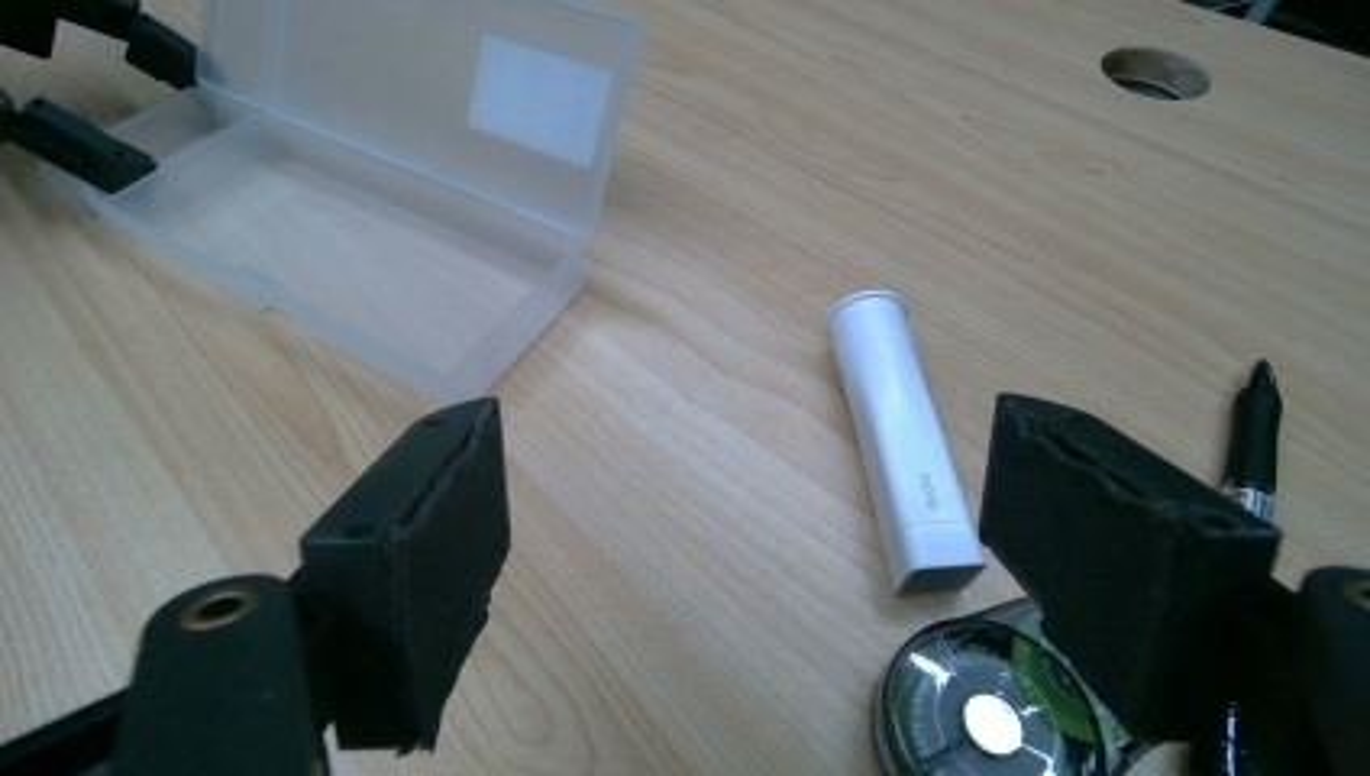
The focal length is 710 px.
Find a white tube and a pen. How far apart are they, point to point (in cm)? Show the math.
White tube: pixel (903, 454), depth ≈ 18.9 cm
Pen: pixel (1252, 438), depth ≈ 20.5 cm
Gap across the image ≈ 10.9 cm
Depth gap = 20.5 - 18.9 = 1.6 cm
Distance = √(gap across the image² + depth gap²) = √(10.9² + 1.6²) = 11.0 cm
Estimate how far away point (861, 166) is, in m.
0.300
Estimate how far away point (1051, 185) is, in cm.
29.2
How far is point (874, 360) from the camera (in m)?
0.206
